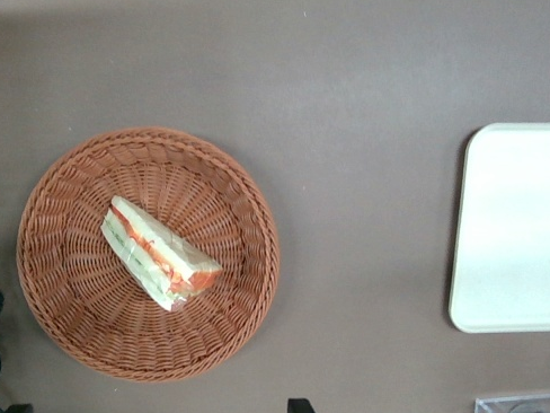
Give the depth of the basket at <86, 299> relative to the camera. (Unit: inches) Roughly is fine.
Maybe 21 in.
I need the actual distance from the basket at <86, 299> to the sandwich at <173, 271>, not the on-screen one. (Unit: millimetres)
That's roughly 129 mm.
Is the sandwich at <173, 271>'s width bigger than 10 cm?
no
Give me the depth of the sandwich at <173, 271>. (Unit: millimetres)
Roughly 476 mm from the viewpoint.
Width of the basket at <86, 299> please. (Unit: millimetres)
Just about 292 mm.
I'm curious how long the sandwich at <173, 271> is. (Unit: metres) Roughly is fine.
I'd guess 0.14 m.
